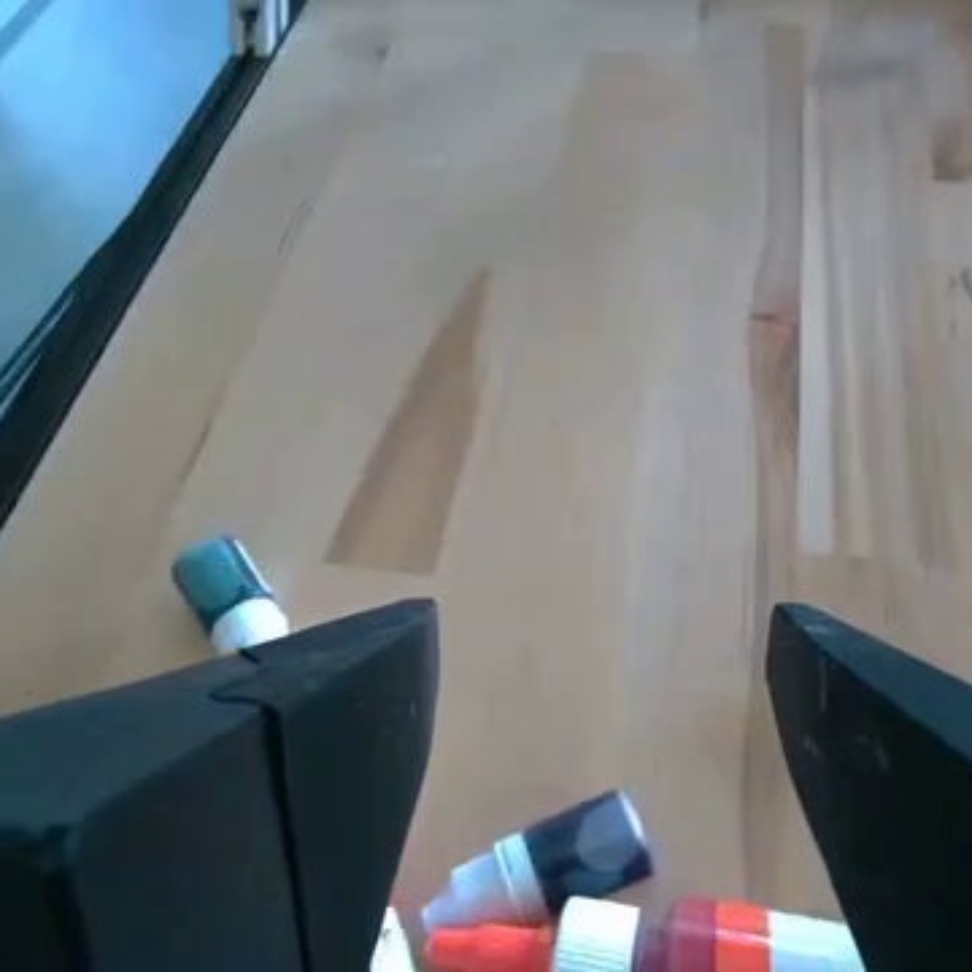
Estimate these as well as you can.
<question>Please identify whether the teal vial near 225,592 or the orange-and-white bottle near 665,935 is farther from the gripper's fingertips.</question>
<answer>teal vial</answer>
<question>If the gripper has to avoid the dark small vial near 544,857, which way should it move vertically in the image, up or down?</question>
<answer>up</answer>
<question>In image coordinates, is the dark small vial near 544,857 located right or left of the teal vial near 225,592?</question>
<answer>right</answer>
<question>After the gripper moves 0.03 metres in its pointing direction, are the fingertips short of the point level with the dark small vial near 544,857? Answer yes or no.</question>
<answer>Yes</answer>
